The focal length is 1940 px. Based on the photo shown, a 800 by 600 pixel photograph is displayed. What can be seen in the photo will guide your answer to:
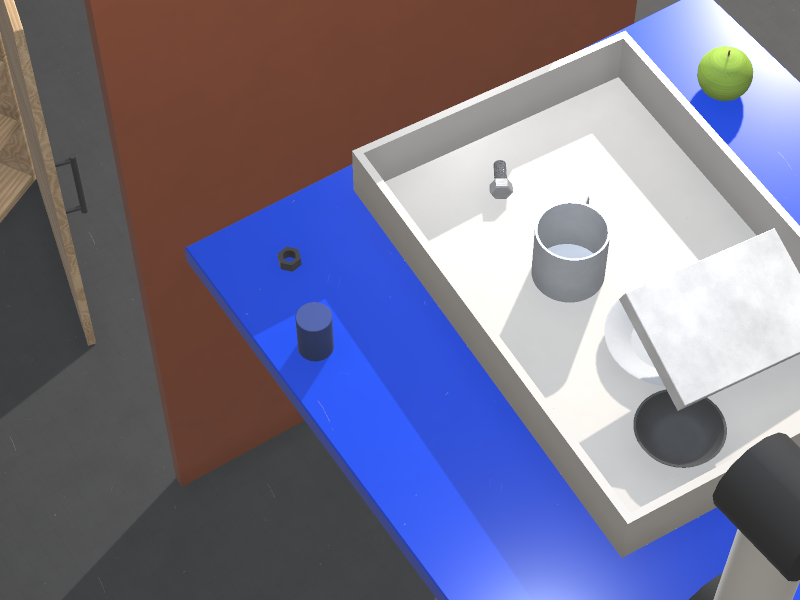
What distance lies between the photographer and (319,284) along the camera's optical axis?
233.4 centimetres

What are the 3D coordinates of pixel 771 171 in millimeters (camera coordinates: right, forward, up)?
(467, 2434, 161)

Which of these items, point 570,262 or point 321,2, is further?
point 321,2

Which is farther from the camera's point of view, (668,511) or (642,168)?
(642,168)

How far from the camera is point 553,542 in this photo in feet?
6.971

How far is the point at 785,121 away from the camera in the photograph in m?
2.483

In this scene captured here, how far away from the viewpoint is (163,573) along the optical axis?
2957mm

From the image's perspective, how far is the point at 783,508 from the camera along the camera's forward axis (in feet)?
5.327

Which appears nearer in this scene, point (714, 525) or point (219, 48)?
point (714, 525)

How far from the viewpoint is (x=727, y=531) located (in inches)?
83.92

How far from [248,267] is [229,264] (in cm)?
2.4

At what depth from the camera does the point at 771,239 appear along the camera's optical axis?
7.415ft

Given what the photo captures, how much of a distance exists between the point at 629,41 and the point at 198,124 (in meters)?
0.557

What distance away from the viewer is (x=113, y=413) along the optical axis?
10.265 ft

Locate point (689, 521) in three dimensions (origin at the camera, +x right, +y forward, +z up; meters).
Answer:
(0.319, 2.138, -0.244)

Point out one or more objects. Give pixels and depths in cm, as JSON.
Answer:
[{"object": "cylinder", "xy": [314, 331], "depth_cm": 221.9}, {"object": "bolt", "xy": [500, 181], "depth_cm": 239.1}]

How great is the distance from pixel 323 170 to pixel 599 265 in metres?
0.535

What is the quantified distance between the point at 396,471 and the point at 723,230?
52.6cm
